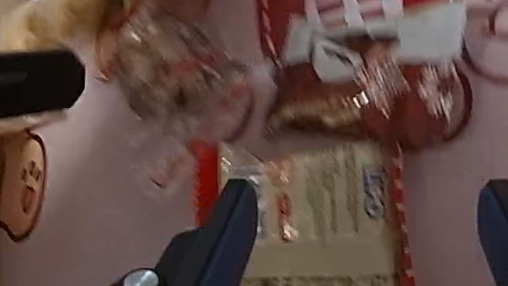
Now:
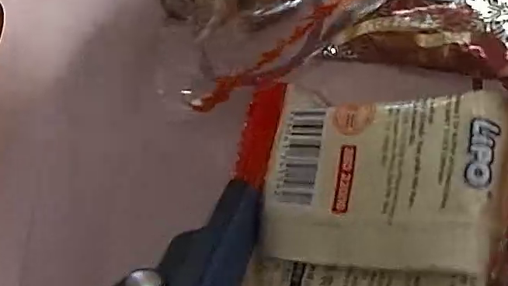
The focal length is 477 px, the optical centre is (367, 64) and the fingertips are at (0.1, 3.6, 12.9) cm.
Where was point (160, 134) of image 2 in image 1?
[159, 210]
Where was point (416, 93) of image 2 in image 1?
[324, 150]
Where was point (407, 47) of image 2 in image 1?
[316, 121]
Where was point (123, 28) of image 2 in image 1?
[123, 136]
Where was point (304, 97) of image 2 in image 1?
[243, 157]
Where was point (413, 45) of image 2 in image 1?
[320, 120]
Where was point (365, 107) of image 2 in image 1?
[288, 163]
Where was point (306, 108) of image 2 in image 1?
[245, 166]
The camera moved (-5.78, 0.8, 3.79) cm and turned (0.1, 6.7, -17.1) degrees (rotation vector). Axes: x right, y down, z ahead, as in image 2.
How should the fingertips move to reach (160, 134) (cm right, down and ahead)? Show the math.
Match in image 1: (159, 210)
Lens distortion: too large to triangulate
Estimated depth ≈ 13.8 cm
Right of the camera ≈ -6.5 cm
Down from the camera ≈ 2.2 cm
Offset = (right, down, depth) - fingertips = (-6.5, 2.2, 13.8) - (0.1, 3.6, 12.9) = (-6.6, -1.4, 0.9) cm
Between the fingers? no
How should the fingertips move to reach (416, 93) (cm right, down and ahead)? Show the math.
Match in image 1: (324, 150)
Lens distortion: small
Without the rotation = (324, 150) rotated by (-0.1, -6.7, 17.1) degrees = (243, 127)
Disparity in x = 243 - 416 = -173 px
Pixels from centre = 243 - 367 = -124 px
Depth = (focal length * move right - pixels from centre * move ahead) / disparity = (477 * (-5.78) - (-124) * 3.79) / (-173) = (-2757.06 - (-469.96)) / (-173) = -2287.1 / (-173) = 13.2 cm
Right of the camera = (x - centre x) * depth / focal length = (416 - 367) * 13.2 / 477 = 1.4 cm
Down from the camera = (y - centre y) * depth / focal length = (93 - 64) * 13.2 / 477 = 0.8 cm
Offset = (right, down, depth) - fingertips = (1.4, 0.8, 13.2) - (0.1, 3.6, 12.9) = (1.3, -2.8, 0.3) cm
Between the fingers? no
